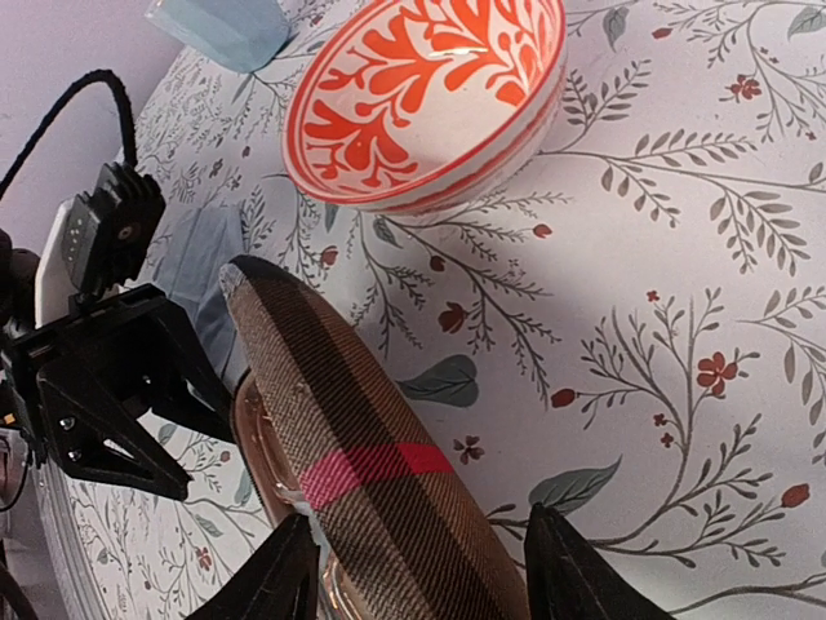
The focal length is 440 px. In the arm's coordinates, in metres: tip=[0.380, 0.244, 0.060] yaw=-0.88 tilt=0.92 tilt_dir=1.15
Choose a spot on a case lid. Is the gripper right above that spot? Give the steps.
Case lid: at (374, 439)
Where the gripper would land: (420, 532)
Error right in the picture ≈ -0.002 m
Error up in the picture ≈ 0.021 m
Picture right, in the arm's axes = (cos(yaw), sin(yaw)) = (cos(-0.88), sin(-0.88)) = (0.637, -0.771)
Picture up, in the arm's axes = (-sin(yaw), cos(yaw)) = (0.771, 0.637)
Move = error right × picture right + error up × picture up = -0.002 × (0.637, -0.771) + 0.021 × (0.771, 0.637) = (0.015, 0.015) m
Target = tip + move = (0.380, 0.244) + (0.015, 0.015) = (0.395, 0.259) m
Distance to move = √(0.015² + 0.015²) = 0.021 m
Lined up (within 0.02 m)? 0.021 ≥ 0.02, so no
